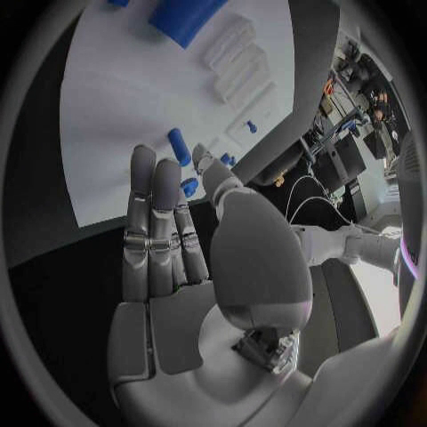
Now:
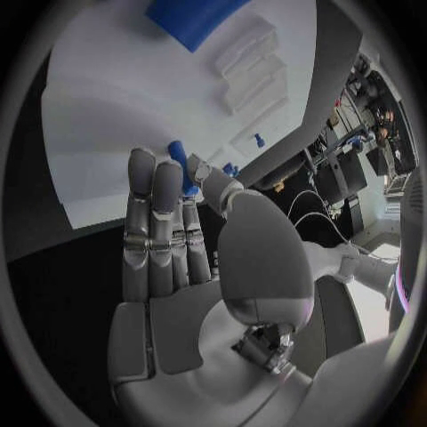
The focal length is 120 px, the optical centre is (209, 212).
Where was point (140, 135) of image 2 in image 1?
[143, 125]
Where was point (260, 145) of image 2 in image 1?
[253, 131]
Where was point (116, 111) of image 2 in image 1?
[124, 103]
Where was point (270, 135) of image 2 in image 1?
[263, 122]
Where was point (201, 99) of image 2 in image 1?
[195, 90]
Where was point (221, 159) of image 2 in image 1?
[218, 149]
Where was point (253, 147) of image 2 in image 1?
[248, 135]
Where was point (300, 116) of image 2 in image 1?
[289, 102]
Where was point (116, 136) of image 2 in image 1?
[123, 126]
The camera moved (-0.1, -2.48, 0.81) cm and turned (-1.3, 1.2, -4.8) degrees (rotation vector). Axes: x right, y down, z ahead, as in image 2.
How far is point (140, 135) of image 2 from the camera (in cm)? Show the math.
Same point in image 1: (143, 125)
Lens distortion: too large to triangulate
Depth ≈ 9.4 cm
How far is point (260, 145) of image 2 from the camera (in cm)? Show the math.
Same point in image 1: (253, 131)
Lens distortion: too large to triangulate
Depth ≈ 18.0 cm
